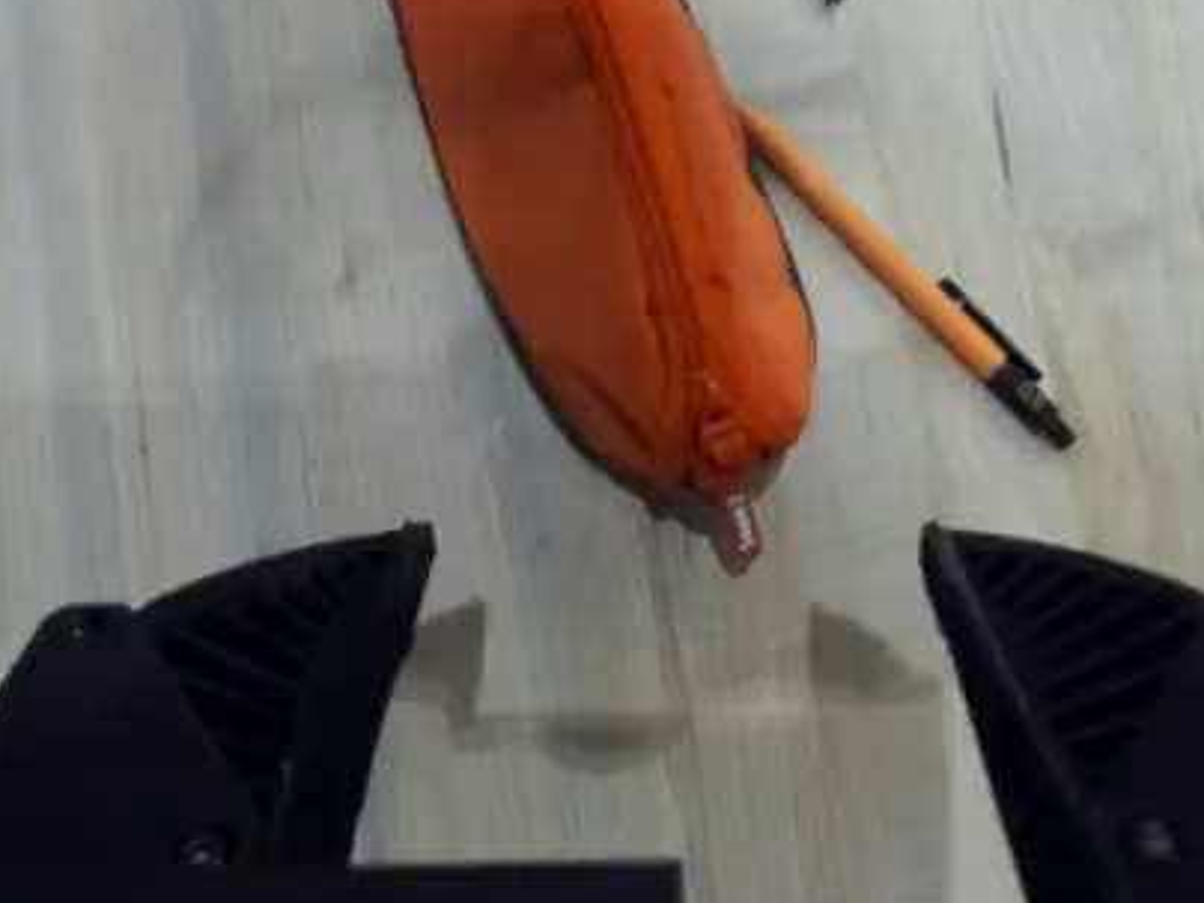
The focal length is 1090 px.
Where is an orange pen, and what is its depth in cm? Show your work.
Pixel: (937, 305)
Endpoints: (742, 107), (1075, 440)
Apparent size = √((1075 - 742)² + (440 - 107)²) = 471 px
Real size ≈ 14.6 cm
Depth = focal length × real size / apparent size = 1090 × 14.6 / 471 = 33.8 cm
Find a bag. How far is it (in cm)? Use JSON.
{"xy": [573, 93], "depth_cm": 25.2}
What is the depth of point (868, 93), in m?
0.351
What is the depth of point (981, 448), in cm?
34.2
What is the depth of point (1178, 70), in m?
0.366
